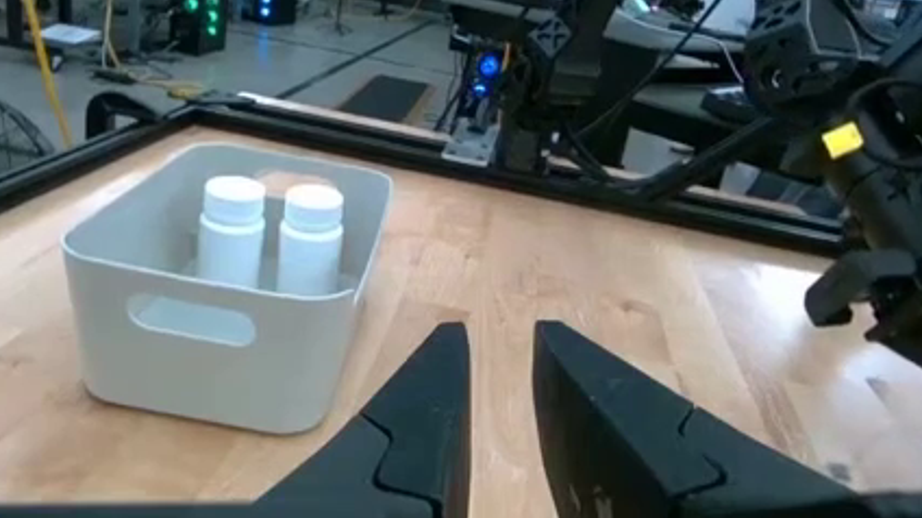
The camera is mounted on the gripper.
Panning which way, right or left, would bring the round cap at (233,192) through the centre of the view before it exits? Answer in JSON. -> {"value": "left"}
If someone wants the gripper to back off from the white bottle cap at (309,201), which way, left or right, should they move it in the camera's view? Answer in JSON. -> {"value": "right"}
